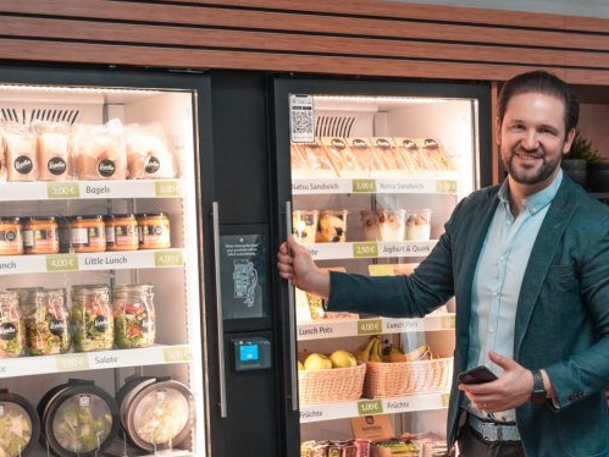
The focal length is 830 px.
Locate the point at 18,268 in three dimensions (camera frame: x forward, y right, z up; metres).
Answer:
(2.43, -0.83, -0.12)

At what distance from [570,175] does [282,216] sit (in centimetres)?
128

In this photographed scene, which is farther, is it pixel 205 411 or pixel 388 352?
pixel 388 352

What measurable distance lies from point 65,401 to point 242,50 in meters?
1.22

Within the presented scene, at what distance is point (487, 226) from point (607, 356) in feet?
1.68

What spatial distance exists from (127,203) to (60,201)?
216 millimetres

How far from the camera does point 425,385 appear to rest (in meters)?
3.06

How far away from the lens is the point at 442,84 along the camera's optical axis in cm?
290

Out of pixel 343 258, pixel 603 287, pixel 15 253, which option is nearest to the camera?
pixel 603 287

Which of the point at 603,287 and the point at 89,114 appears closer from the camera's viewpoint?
the point at 603,287

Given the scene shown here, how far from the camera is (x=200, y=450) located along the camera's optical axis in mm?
2672

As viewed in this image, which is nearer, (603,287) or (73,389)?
(603,287)

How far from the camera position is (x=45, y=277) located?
2.77 meters

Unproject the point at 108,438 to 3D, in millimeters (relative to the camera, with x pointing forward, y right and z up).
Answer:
(2629, -621, -661)

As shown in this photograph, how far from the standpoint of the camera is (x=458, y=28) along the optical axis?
114 inches

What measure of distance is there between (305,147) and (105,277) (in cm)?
83

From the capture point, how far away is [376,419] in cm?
312

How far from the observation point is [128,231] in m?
2.62

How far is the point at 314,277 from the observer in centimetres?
261

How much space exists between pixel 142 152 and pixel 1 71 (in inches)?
20.5

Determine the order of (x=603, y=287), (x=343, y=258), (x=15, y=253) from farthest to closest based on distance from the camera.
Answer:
(x=343, y=258), (x=15, y=253), (x=603, y=287)

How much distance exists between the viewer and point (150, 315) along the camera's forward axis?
2704 mm

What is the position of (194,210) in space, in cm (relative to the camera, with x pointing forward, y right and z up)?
(261, -34, 6)
